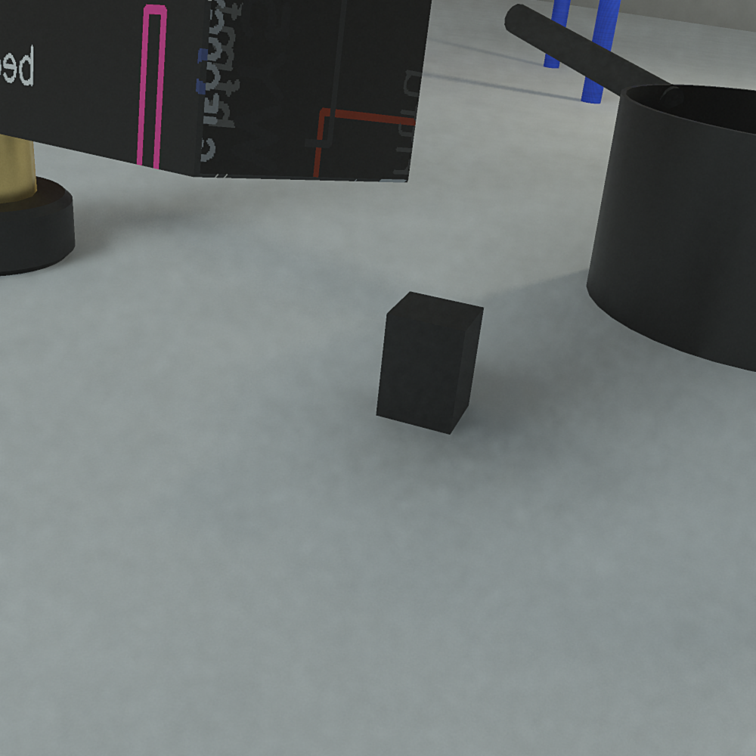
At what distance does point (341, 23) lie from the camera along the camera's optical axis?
18.6cm

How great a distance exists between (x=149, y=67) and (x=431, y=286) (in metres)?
0.37

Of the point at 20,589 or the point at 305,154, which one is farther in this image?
the point at 20,589

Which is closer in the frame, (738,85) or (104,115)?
(104,115)

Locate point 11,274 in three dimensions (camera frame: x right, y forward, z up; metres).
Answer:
(-0.197, 0.483, 0.056)

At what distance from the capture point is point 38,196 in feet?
1.64

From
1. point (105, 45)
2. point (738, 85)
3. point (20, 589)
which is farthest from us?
point (738, 85)

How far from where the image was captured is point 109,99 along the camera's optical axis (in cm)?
18.0

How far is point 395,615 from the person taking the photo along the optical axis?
0.27 m

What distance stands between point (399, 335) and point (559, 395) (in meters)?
0.10

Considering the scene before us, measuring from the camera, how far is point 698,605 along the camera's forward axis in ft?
0.94

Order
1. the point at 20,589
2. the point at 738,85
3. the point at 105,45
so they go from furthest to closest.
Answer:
the point at 738,85
the point at 20,589
the point at 105,45

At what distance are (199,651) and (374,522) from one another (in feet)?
0.27

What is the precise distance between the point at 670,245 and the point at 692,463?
0.14 meters

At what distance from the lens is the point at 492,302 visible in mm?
515

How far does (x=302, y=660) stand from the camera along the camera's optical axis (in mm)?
250

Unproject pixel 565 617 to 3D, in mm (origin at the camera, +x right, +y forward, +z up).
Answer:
(58, 276, -74)

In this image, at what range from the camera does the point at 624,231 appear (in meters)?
0.49

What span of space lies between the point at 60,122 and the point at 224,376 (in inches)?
8.48

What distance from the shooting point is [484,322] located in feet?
1.60

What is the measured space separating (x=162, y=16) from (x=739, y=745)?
0.22 meters

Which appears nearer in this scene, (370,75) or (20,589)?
(370,75)

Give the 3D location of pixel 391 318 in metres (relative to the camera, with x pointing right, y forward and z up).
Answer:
(0.005, 0.361, 0.024)
